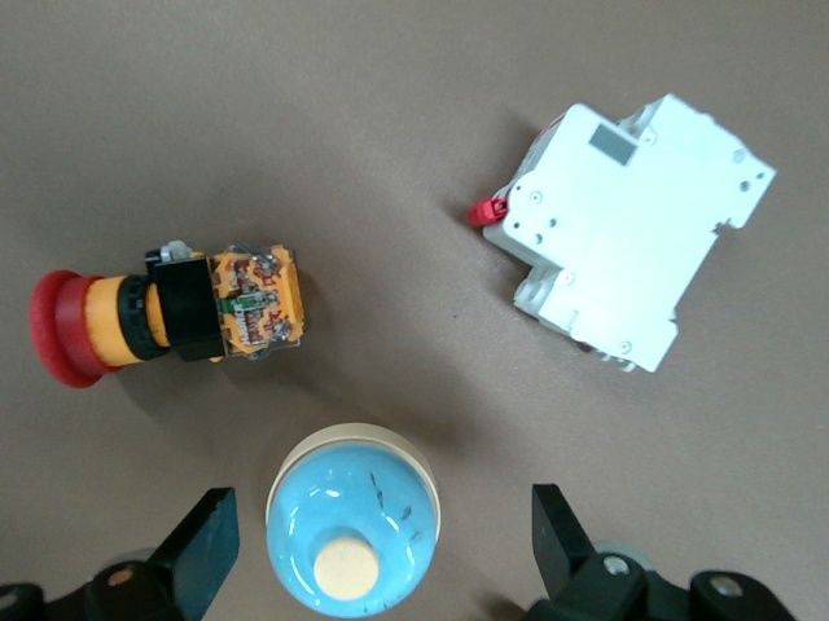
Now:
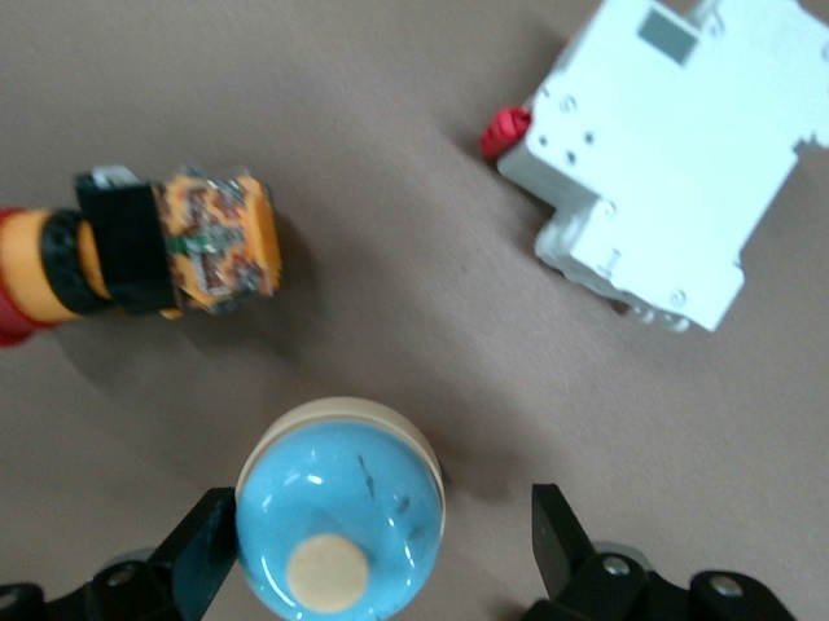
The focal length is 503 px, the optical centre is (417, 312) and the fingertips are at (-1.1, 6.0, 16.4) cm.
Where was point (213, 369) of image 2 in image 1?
[246, 400]
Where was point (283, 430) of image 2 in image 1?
[306, 451]
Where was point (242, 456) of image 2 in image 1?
[272, 473]
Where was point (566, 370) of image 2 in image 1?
[541, 399]
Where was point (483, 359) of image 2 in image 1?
[471, 389]
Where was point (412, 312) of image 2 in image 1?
[413, 351]
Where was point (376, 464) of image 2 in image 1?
[384, 480]
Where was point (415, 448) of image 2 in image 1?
[415, 466]
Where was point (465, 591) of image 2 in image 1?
[458, 586]
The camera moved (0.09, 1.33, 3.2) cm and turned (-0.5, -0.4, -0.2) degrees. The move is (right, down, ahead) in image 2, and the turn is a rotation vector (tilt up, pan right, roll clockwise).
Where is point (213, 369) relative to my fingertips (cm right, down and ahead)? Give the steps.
Match in image 1: (246, 400)
Lens distortion: small
Corrected for the turn = (246, 400) rotated by (0.5, 0.4, 0.2) degrees = (250, 395)
Shift in x = 250 - 213 = 37 px
Pixels from centre = 250 - 417 = -167 px
Depth = (focal length * move right - pixels from centre * move ahead) / shift = (503 * 0.09 - (-167) * 3.2) / 37 = (45.27 - (-534.4)) / 37 = 579.67 / 37 = 15.7 cm
Right of the camera = (x - centre x) * depth / focal length = (213 - 417) * 15.7 / 503 = -6.4 cm
Down from the camera = (y - centre y) * depth / focal length = (369 - 312) * 15.7 / 503 = 1.8 cm
Offset = (right, down, depth) - fingertips = (-6.4, 1.8, 15.7) - (-1.1, 6.0, 16.4) = (-5.3, -4.2, -0.7) cm
Between the fingers? no
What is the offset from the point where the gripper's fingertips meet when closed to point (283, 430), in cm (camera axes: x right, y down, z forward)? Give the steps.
Match in image 1: (306, 451)
Lens distortion: small
Corrected for the turn = (306, 451) rotated by (0.5, 0.4, 0.2) degrees = (309, 446)
Shift in x = 309 - 283 = 26 px
Pixels from centre = 309 - 417 = -108 px
Depth = (focal length * move right - pixels from centre * move ahead) / shift = (503 * 0.09 - (-108) * 3.2) / 26 = (45.27 - (-345.6)) / 26 = 390.87 / 26 = 15.0 cm
Right of the camera = (x - centre x) * depth / focal length = (283 - 417) * 15.0 / 503 = -4.0 cm
Down from the camera = (y - centre y) * depth / focal length = (430 - 312) * 15.0 / 503 = 3.5 cm
Offset = (right, down, depth) - fingertips = (-4.0, 3.5, 15.0) - (-1.1, 6.0, 16.4) = (-2.9, -2.5, -1.4) cm
Between the fingers? no
